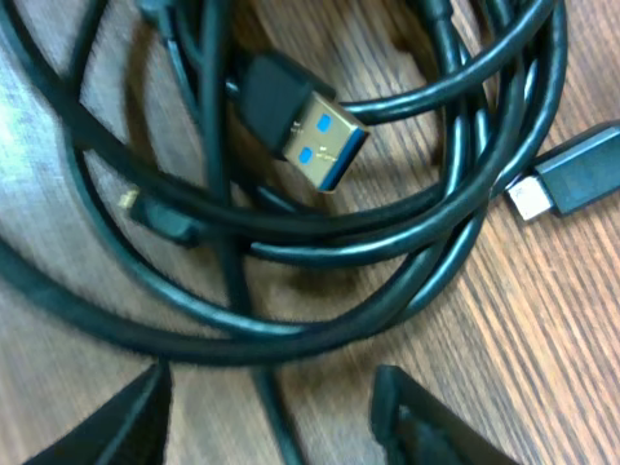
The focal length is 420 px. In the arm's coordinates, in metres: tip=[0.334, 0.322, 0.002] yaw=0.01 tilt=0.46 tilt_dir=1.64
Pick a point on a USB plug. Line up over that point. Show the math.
USB plug: at (311, 134)
Going straight down, the gripper lands at: (279, 366)
Offset right in the picture ≈ 0.008 m
Offset up in the picture ≈ 0.052 m
Picture right, in the arm's axes = (cos(yaw), sin(yaw)) = (cos(0.01), sin(0.01)) = (1.000, 0.010)
Picture up, in the arm's axes = (-sin(yaw), cos(yaw)) = (-0.010, 1.000)
Move = offset right × picture right + offset up × picture up = 0.008 × (1.000, 0.010) + 0.052 × (-0.010, 1.000) = (0.007, 0.052) m
Goal = tip + move = (0.334, 0.322) + (0.007, 0.052) = (0.341, 0.374) m
Distance to move = √(0.007² + 0.052²) = 0.052 m
Lined up before the move (within 0.02 m)? 0.052 ≥ 0.02, so no
